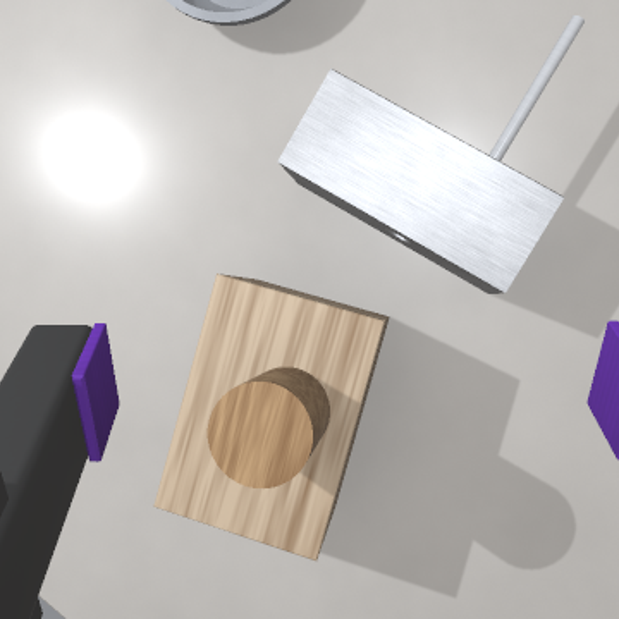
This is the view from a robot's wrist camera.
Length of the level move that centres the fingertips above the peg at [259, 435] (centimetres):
4.8 cm
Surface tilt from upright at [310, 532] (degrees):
90 deg
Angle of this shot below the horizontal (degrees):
82 deg
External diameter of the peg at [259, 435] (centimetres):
3.4 cm
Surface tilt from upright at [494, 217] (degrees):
90 deg
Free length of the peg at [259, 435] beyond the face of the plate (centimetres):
5.2 cm
